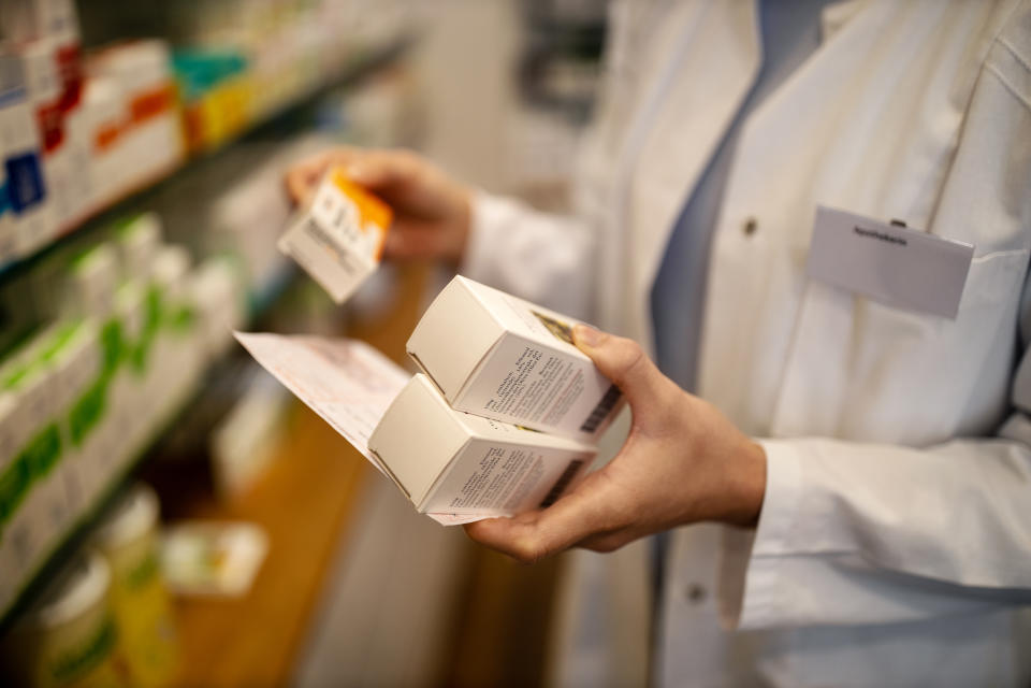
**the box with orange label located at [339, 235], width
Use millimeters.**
~53 mm

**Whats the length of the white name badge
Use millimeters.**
~71 mm

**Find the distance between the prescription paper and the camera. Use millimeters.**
~403 mm

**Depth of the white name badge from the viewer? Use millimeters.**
~405 mm

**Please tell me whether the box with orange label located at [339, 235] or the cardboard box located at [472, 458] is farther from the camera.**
the box with orange label

